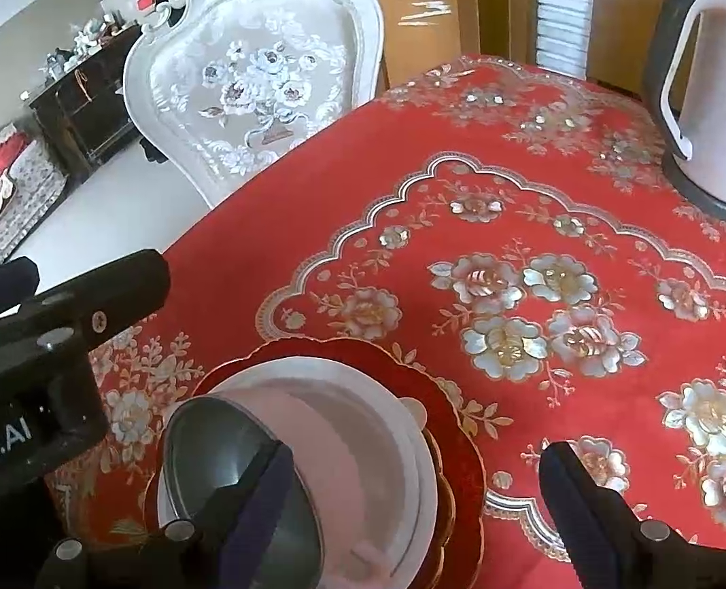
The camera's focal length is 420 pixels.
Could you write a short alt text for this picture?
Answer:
A gripper reaches toward stacked dishes on a table with a red floral covering.
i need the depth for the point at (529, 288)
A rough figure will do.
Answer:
Approximately 31 centimeters.
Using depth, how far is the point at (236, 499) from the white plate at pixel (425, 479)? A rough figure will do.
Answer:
Approximately 12 centimeters.
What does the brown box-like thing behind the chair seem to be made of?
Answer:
Probably cardboard
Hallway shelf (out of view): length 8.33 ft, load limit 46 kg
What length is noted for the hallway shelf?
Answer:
8.33 ft
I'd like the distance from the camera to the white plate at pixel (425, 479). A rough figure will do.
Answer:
Approximately 18 centimeters.
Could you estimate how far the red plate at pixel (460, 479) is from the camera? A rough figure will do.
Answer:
Approximately 19 centimeters.
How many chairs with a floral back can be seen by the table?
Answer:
There is one chair with a floral back.
